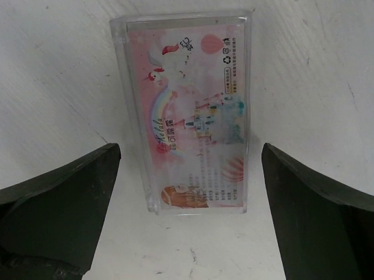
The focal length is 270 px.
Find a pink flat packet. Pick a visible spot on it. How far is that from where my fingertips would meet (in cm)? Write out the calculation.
Where the fingertips would meet: pixel (189, 149), depth ≈ 14.9 cm
Pink flat packet: pixel (191, 115), depth ≈ 13.4 cm
Forward = object depth − fingertip depth = 13.4 − 14.9 = -1.5 cm
Right of the fingertips ≈ 0.2 cm
Down from the fingertips ≈ -1.8 cm
Total distance = √(forward² + right² + down²) = √((-1.5)² + 0.2² + (-1.8)²) = 2.4 cm
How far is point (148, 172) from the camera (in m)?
0.169
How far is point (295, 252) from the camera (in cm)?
9.8
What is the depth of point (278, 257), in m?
0.206
